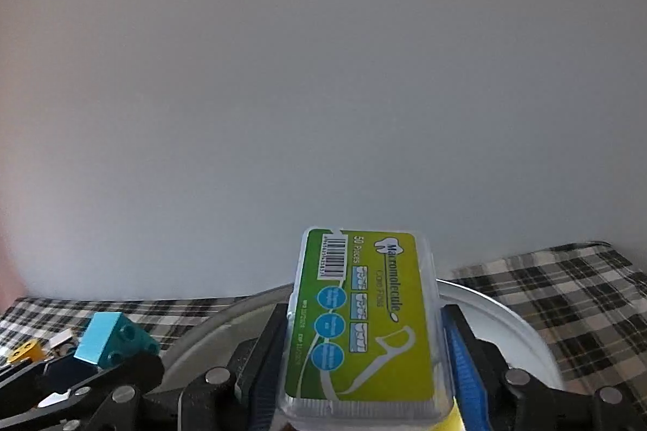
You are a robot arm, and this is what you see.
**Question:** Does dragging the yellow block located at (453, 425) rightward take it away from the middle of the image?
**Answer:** yes

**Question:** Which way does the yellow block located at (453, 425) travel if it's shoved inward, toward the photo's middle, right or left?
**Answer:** left

